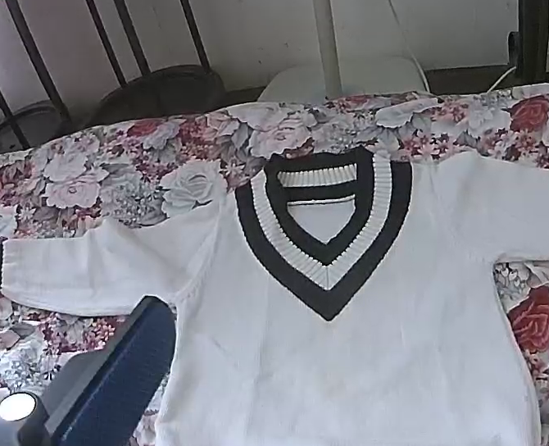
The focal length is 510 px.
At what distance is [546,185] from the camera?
52.7 cm

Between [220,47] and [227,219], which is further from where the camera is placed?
[220,47]

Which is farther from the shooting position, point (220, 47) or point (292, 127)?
point (220, 47)

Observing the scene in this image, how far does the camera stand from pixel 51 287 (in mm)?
631

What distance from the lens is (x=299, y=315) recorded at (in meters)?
0.53

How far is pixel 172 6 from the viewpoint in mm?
1078

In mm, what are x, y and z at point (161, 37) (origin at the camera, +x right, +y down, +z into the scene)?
(-289, -434, 1136)

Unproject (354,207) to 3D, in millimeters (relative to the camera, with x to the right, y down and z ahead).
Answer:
(97, -19, 606)

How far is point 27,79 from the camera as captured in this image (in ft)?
4.16

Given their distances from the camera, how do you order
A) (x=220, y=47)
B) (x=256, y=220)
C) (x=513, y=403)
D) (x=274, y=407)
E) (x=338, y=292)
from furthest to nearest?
(x=220, y=47) > (x=256, y=220) > (x=338, y=292) > (x=274, y=407) > (x=513, y=403)

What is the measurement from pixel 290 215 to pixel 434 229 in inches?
7.04

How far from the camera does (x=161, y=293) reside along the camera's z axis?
1.944ft

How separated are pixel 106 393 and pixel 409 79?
100.2 centimetres

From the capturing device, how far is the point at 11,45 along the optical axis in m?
1.20

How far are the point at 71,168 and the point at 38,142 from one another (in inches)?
17.76

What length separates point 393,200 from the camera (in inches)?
23.27

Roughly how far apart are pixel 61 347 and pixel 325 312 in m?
0.32

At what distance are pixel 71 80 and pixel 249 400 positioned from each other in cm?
109.9

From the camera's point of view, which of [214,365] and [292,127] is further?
[292,127]

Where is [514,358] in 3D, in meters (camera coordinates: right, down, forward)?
(0.208, 0.128, 0.400)

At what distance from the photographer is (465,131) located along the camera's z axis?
2.011ft

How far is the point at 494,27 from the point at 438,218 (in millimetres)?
669

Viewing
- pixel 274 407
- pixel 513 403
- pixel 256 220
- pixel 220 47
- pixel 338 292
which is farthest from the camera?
pixel 220 47
